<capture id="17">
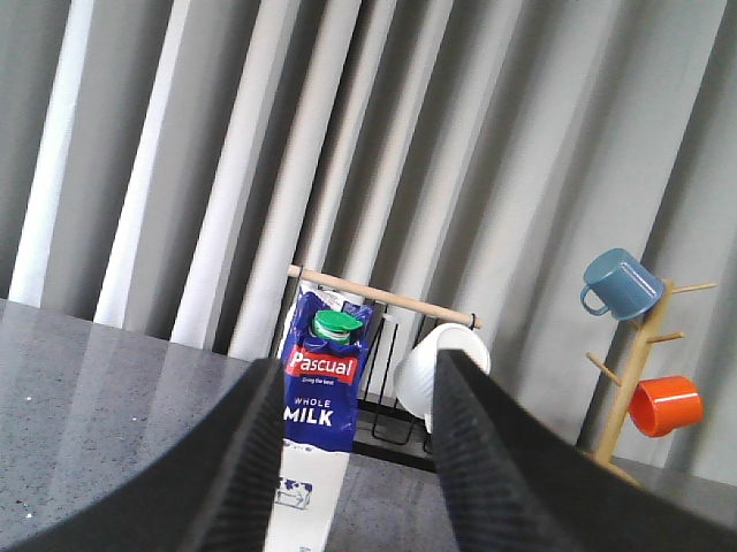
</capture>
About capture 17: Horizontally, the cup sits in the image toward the right.
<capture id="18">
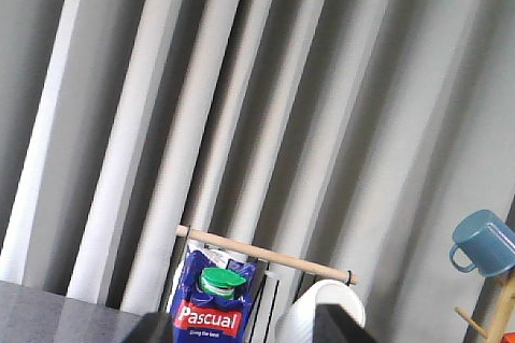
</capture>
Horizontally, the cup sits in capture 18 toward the right.
